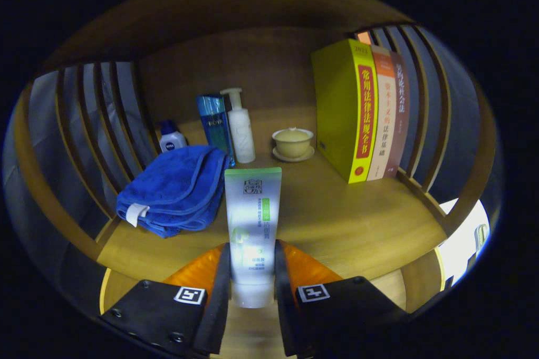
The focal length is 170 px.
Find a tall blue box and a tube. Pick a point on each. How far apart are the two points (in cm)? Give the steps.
Tall blue box: pixel (215, 124), depth ≈ 31.0 cm
Tube: pixel (253, 227), depth ≈ 12.1 cm
Gap across the image ≈ 17.0 cm
Depth gap = 31.0 - 12.1 = 18.9 cm
Total distance = sqrt(gap across the image^2 + depth gap^2) = sqrt(17.0^2 + 18.9^2) = 25.4 cm
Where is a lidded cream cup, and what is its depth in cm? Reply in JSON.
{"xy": [292, 141], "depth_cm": 30.6}
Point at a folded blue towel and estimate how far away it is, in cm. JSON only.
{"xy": [174, 191], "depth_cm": 21.4}
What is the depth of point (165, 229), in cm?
19.6
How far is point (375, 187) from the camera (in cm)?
23.8
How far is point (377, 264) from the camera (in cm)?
12.7
